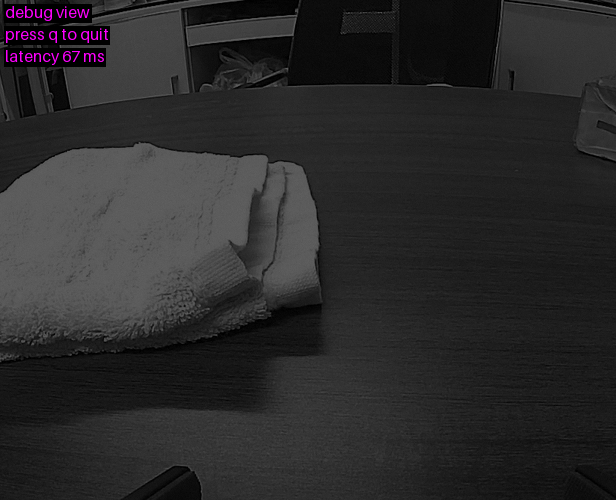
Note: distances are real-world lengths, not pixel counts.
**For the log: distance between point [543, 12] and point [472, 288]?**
1342 millimeters

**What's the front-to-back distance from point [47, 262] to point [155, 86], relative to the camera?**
1270 millimeters

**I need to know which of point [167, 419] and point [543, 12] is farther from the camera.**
point [543, 12]

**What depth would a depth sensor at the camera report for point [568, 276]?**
230 millimeters

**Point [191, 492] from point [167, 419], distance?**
54 millimeters

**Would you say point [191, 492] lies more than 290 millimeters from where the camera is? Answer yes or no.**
no

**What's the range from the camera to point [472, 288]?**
226 millimeters

